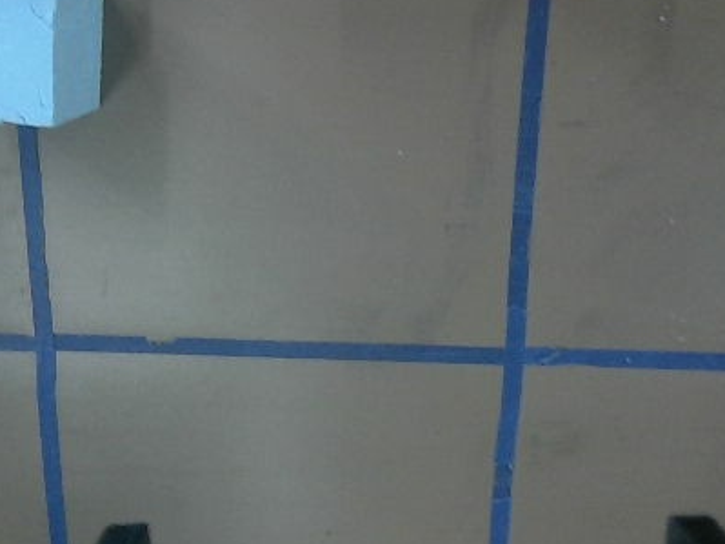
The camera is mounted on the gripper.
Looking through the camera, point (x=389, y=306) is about 42.4 cm away.
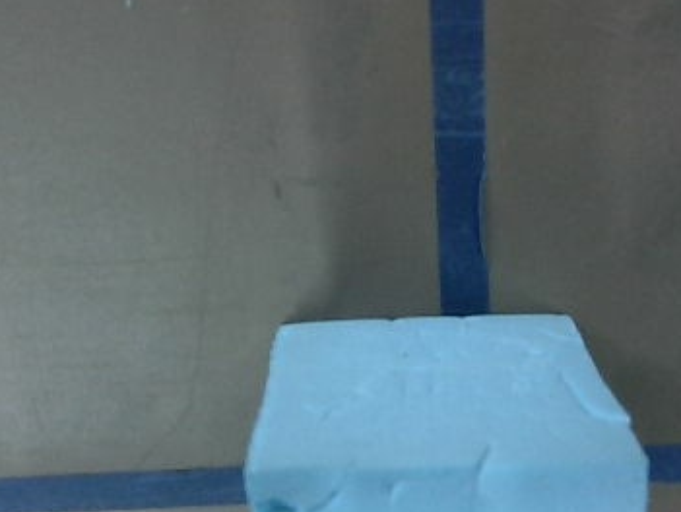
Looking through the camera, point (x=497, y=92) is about 17.0 cm away.
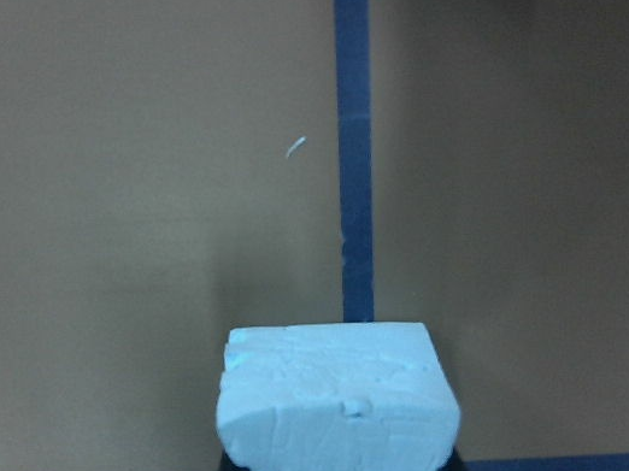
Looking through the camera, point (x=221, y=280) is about 19.1 cm away.
